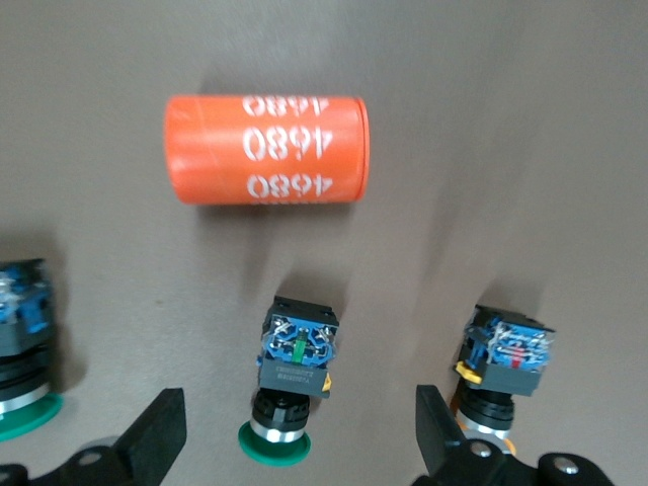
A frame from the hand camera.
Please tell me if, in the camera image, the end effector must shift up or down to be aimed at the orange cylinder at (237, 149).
up
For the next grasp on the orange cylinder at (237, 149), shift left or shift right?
left
